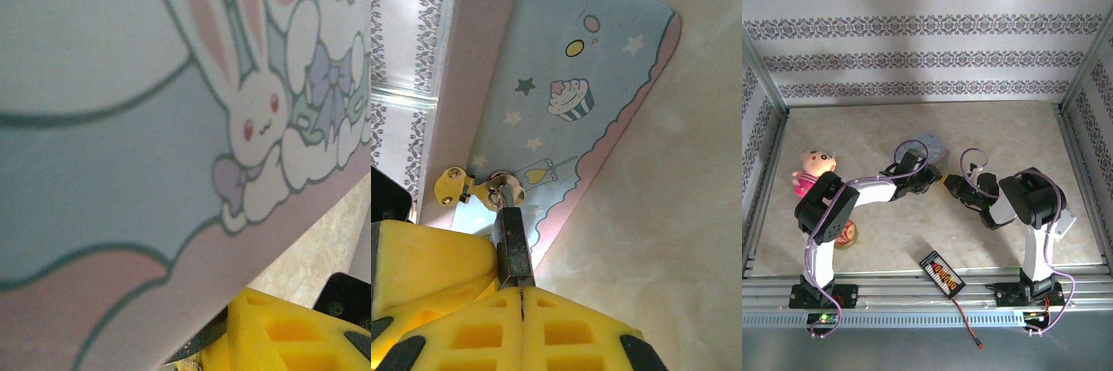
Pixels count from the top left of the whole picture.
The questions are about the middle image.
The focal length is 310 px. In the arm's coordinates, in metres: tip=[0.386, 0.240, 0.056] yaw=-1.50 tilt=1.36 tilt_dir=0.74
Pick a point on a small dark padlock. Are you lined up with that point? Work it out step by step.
Small dark padlock: at (515, 242)
Spot straight below the gripper: (521, 303)
Offset right in the image ≈ -0.004 m
Offset up in the image ≈ 0.020 m
Image right, in the arm's axes = (cos(yaw), sin(yaw)) = (cos(-1.50), sin(-1.50)) = (0.071, -0.997)
Image up, in the arm's axes = (-sin(yaw), cos(yaw)) = (0.997, 0.071)
Move = offset right × image right + offset up × image up = -0.004 × (0.071, -0.997) + 0.020 × (0.997, 0.071) = (0.020, 0.005) m
New position = tip + move = (0.386, 0.240) + (0.020, 0.005) = (0.406, 0.245) m
Distance to move = √(0.020² + 0.005²) = 0.021 m
Lined up (within 0.02 m)? 0.021 ≥ 0.02, so no
